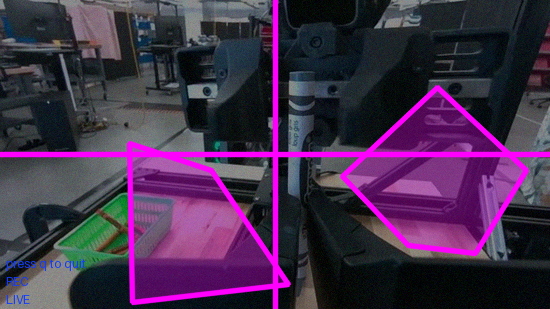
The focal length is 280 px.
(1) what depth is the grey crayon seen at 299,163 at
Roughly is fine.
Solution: 0.1 meters
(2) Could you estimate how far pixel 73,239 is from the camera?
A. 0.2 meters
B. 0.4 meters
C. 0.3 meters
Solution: B. 0.4 meters
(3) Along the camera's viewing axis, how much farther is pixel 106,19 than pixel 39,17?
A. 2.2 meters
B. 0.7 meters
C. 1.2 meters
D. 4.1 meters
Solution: C. 1.2 meters
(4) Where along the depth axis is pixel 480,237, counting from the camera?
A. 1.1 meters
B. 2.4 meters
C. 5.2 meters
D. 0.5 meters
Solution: D. 0.5 meters
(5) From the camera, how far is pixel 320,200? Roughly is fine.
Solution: 0.1 meters
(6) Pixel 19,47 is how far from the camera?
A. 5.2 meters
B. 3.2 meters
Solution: B. 3.2 meters
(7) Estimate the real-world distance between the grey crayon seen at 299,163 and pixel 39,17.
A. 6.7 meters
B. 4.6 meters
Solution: B. 4.6 meters
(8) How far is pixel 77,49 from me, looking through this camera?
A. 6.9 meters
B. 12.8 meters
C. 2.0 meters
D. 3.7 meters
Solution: D. 3.7 meters
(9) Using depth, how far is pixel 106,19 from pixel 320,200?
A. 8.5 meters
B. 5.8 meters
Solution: B. 5.8 meters
